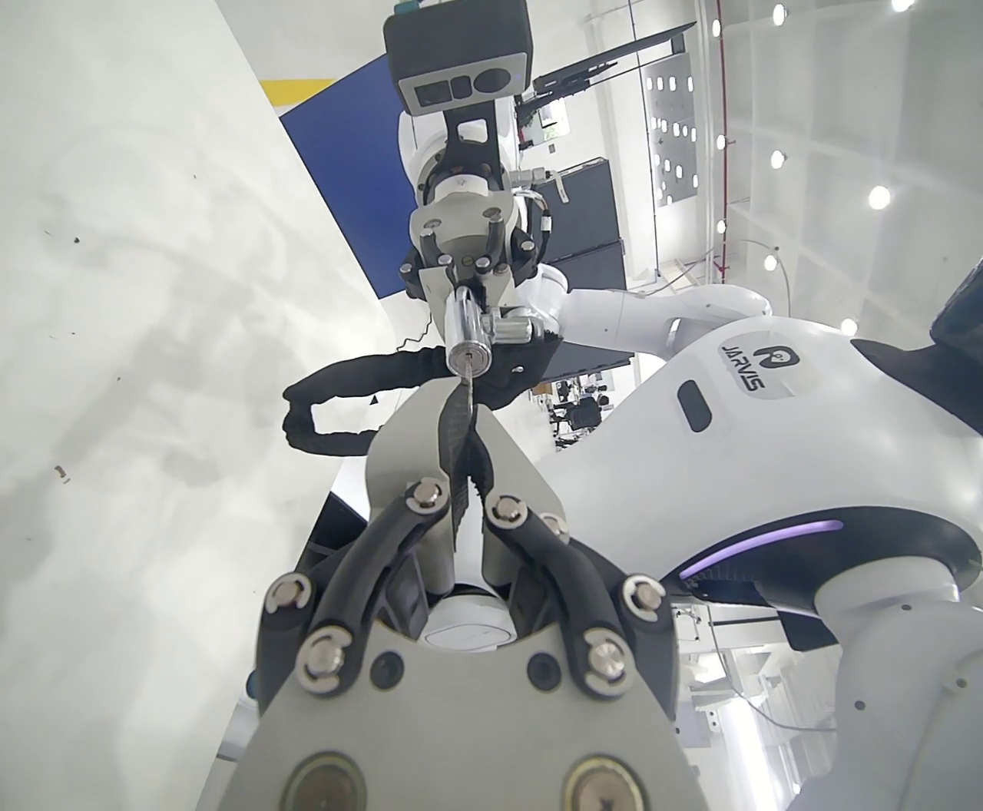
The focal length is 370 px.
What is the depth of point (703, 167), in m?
5.167
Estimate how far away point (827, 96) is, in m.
3.323
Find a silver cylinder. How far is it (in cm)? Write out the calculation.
Location: (465, 339)
Opposite edges: (444, 334), (485, 330)
Size in the image = √((485 - 444)² + (334 - 330)²) = 41 px
Physical size ≈ 1.9 cm
Depth = focal length × physical size / size in the image = 370 × 1.9 / 41 = 17.1 cm
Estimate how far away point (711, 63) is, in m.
4.500
